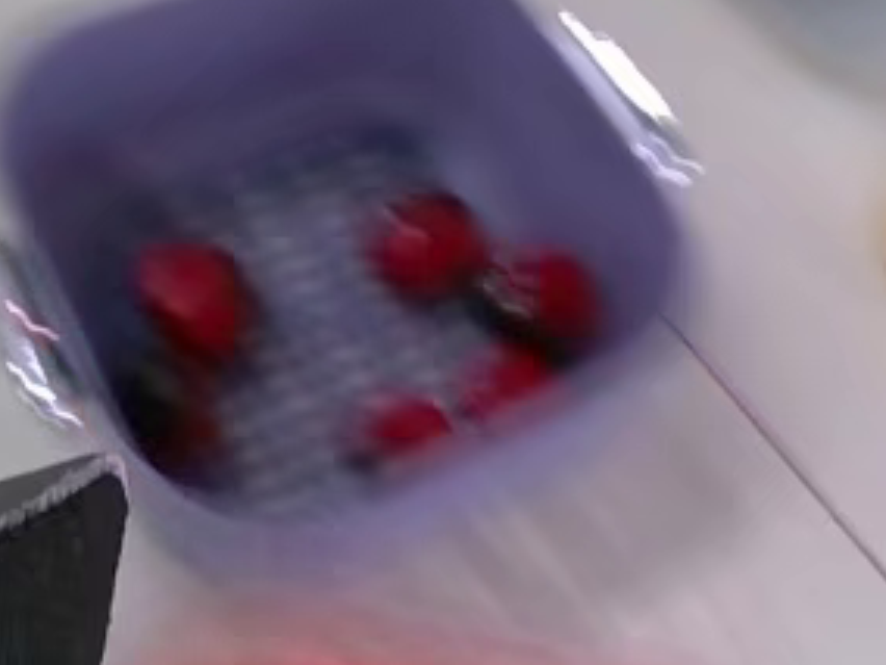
### I need the width of the red cherry at [428, 248]. I need it in m. Tell me briefly.
My estimate is 0.029 m.

